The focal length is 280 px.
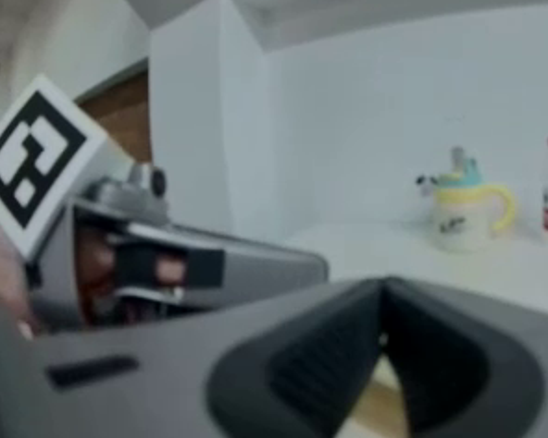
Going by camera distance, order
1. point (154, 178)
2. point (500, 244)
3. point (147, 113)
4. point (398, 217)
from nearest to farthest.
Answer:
point (154, 178) < point (500, 244) < point (398, 217) < point (147, 113)

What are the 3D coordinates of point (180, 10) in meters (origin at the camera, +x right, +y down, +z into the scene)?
(-0.351, -0.631, 0.776)

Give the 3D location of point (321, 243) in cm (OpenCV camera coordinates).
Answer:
(11.3, 6.1, 70.0)

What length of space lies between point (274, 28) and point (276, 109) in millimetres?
269

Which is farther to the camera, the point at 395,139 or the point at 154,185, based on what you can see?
the point at 395,139

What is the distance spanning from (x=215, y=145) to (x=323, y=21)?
47.3 cm

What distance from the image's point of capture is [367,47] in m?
0.62

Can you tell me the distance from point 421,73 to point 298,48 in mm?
387

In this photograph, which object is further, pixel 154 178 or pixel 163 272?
pixel 154 178

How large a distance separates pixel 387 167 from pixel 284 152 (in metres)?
0.34

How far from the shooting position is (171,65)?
0.85 metres

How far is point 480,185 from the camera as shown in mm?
433

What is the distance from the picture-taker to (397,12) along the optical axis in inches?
21.28

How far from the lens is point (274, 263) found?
0.464ft

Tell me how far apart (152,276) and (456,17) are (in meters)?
0.76

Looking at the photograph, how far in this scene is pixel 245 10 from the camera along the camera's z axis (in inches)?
28.98

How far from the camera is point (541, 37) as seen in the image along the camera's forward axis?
0.34 m

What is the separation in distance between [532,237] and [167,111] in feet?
3.56

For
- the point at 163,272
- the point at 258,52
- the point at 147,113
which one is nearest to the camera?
the point at 163,272

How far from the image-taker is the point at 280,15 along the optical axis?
75.8 centimetres

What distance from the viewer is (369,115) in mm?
679

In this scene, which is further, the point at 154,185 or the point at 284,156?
the point at 284,156

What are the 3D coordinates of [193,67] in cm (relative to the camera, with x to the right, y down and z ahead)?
(-26.3, -42.7, 78.3)
